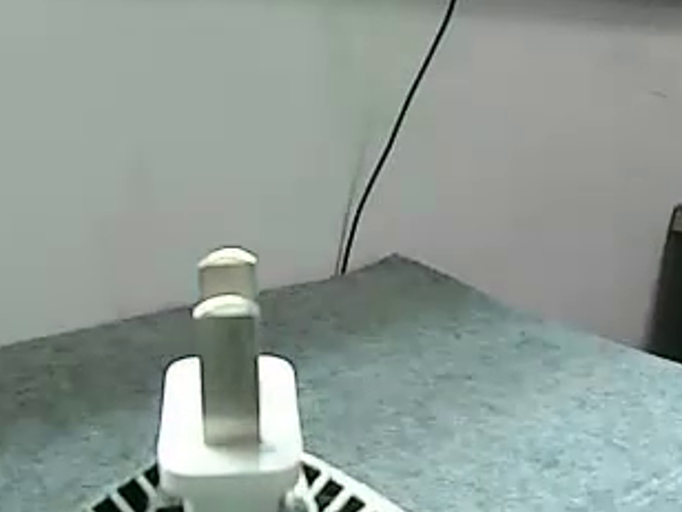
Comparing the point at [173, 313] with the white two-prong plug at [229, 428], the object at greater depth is the point at [173, 313].
